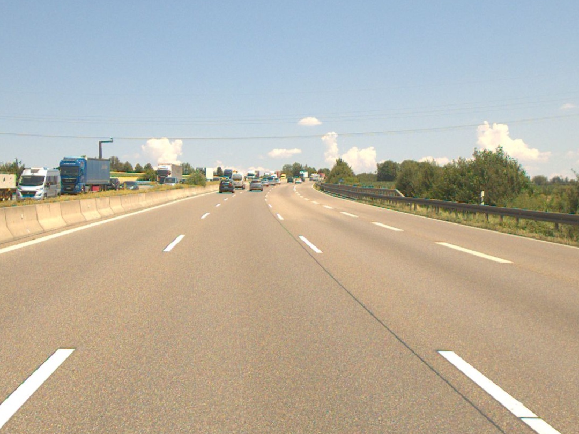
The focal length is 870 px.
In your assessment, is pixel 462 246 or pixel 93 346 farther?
pixel 462 246

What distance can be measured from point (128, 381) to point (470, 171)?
4744 centimetres

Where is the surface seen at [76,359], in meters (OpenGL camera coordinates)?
(-1.87, -1.19, -7.57)

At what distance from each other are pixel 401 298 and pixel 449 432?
21.9 feet

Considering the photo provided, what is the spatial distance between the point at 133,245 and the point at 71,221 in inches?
373

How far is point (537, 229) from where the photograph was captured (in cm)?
2856

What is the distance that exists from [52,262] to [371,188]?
178 feet

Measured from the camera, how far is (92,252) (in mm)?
19164

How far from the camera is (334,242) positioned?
23677 mm

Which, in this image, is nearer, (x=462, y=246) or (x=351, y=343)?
(x=351, y=343)

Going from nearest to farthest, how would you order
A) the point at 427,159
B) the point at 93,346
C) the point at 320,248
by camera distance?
1. the point at 93,346
2. the point at 320,248
3. the point at 427,159

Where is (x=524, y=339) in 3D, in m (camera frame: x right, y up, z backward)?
(2.38, -1.19, -8.95)

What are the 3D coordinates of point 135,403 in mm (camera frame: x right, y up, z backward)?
(-1078, -1248, -6078)

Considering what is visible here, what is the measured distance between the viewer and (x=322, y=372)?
283 inches

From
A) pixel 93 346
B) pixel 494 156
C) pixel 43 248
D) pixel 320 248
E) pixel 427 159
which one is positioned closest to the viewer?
pixel 93 346

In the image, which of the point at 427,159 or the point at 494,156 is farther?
the point at 427,159

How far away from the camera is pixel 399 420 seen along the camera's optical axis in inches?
231

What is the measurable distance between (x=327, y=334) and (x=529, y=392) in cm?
274

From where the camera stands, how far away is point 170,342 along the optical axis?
850 cm

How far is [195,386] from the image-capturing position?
6.70m

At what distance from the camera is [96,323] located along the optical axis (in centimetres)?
952

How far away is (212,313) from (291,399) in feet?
13.7

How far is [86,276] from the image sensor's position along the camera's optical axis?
14269mm
